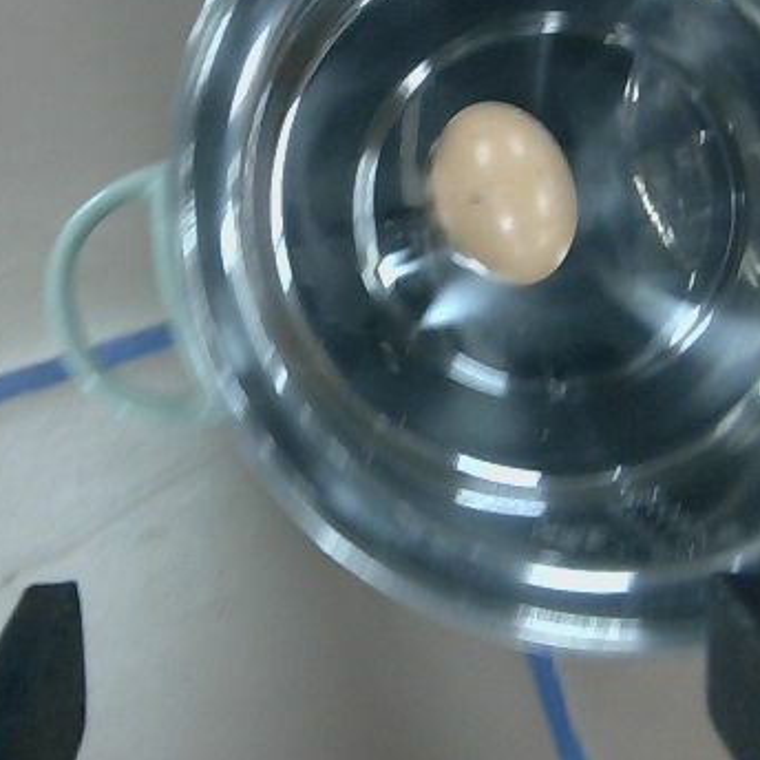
Q1. Is the egg at (502, 184) sitting left or right of the fingertips?
A1. The answer is right.

Q2. in gripper frame, up/down to the egg at (502, 184)?
A2. 5.4 cm up in the wrist view.

Q3. How far forward until the jaws are level with the egg at (502, 184)?
A3. 19.4 cm forward.

